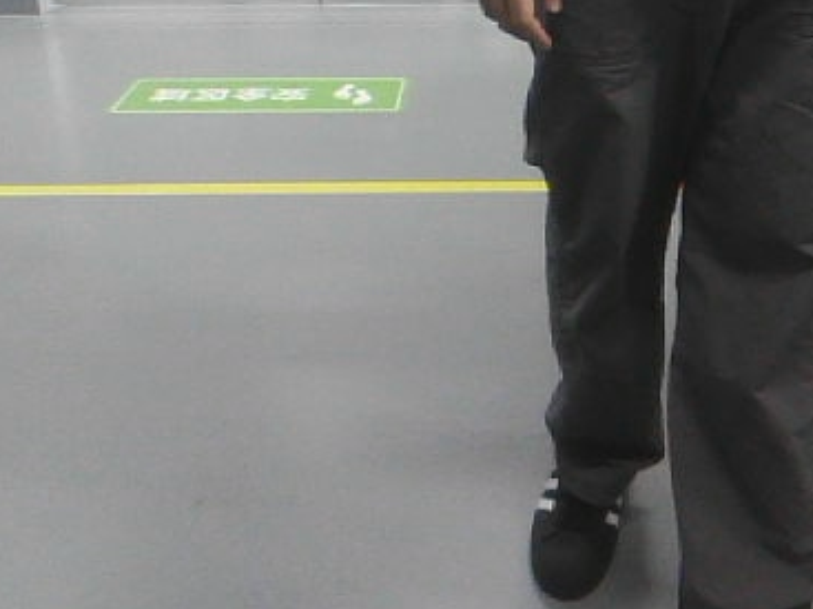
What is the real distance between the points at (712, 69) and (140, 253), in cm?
146.4
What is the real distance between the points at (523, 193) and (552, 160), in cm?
130.1
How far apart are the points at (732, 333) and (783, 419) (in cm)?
9.8
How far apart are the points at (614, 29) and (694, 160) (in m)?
0.178
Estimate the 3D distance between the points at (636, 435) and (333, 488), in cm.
43.2
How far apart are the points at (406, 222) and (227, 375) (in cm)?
57.3
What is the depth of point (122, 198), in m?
2.399
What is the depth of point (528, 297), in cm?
193.2
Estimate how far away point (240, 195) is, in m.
2.374
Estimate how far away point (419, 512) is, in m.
1.428
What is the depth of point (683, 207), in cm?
110.6
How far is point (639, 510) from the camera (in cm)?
143.3
